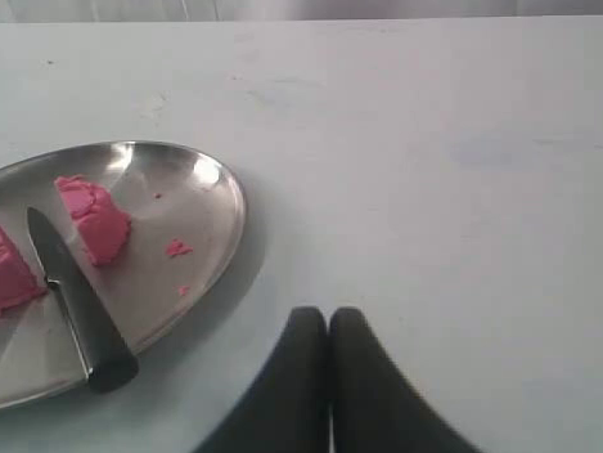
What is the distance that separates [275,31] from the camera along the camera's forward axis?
0.790 m

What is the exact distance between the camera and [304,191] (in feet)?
1.586

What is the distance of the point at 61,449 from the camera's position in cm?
32.6

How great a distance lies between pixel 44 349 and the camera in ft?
1.258

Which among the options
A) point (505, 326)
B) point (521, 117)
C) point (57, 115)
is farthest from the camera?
point (57, 115)

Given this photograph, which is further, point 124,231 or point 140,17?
point 140,17

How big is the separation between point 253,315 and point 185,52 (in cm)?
48.5

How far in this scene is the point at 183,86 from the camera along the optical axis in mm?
682

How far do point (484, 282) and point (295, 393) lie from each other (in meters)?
0.313

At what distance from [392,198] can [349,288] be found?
0.321 ft

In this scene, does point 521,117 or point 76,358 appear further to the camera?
point 521,117

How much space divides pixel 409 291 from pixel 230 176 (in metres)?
0.170

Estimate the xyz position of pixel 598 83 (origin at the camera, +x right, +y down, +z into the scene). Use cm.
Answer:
(26.7, -12.9, 56.2)

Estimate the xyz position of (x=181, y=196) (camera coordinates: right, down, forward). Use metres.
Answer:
(-0.092, -0.024, 0.492)

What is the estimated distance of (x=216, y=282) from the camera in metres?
0.389

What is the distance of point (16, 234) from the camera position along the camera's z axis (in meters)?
0.483

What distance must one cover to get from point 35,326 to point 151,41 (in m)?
0.517

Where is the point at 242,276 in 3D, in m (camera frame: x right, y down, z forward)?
(-0.038, 0.032, 0.411)

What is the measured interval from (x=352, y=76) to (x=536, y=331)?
375mm

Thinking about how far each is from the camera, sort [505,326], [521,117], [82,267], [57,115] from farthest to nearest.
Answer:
[57,115], [521,117], [82,267], [505,326]

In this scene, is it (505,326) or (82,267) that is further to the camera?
(82,267)

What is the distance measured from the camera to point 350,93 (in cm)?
61.5

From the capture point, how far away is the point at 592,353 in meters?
0.327
